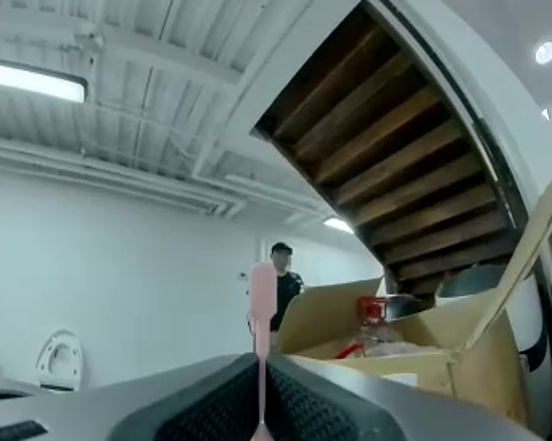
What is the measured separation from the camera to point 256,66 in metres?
1.409

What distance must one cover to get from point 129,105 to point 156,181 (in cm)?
76.3

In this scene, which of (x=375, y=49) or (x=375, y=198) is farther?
(x=375, y=198)

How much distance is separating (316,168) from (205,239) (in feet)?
4.978

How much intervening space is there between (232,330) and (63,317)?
68.43 inches

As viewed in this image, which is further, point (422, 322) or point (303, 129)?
point (303, 129)

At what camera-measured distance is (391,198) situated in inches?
77.23

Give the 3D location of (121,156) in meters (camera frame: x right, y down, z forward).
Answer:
(-1.696, -0.724, 2.372)

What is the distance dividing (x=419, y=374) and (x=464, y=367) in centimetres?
6.5

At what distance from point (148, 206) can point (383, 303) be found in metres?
2.542

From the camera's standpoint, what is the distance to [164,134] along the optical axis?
2.183 metres

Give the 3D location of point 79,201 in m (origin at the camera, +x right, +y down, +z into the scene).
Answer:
(-2.038, -0.218, 2.104)

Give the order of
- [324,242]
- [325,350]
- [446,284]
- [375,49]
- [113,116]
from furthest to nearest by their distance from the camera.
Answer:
[324,242], [113,116], [375,49], [446,284], [325,350]

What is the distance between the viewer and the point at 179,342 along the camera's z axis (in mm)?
2189

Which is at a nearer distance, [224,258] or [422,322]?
[422,322]

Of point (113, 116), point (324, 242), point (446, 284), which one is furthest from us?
point (324, 242)

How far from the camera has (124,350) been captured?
1.865 metres

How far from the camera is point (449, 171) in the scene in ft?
5.139

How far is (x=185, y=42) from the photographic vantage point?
142.0 cm

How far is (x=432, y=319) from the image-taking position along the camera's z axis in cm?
76.7

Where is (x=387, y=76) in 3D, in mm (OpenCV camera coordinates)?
(713, -923, 1379)

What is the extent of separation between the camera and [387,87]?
1423mm

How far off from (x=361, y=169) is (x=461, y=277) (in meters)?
1.178
